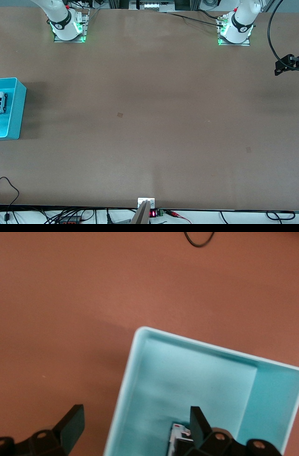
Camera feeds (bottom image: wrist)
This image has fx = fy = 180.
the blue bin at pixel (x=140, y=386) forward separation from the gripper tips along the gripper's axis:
185 mm
